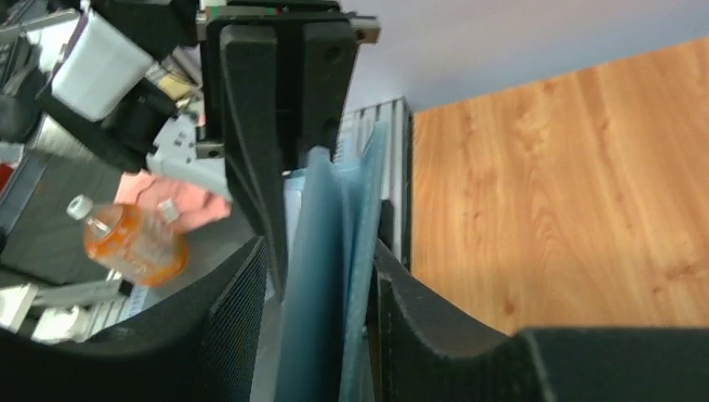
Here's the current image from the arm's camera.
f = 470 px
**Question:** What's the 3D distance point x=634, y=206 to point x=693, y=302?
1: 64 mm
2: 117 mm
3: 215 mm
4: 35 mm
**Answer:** 2

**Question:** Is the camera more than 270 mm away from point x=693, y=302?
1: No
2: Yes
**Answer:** 2

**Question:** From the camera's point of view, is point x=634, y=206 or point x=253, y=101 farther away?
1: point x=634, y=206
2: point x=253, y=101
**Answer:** 1

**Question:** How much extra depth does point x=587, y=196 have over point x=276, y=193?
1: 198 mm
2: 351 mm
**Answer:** 2

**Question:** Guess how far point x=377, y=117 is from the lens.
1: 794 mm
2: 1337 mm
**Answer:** 1

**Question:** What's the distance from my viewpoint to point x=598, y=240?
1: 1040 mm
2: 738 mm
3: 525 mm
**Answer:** 3

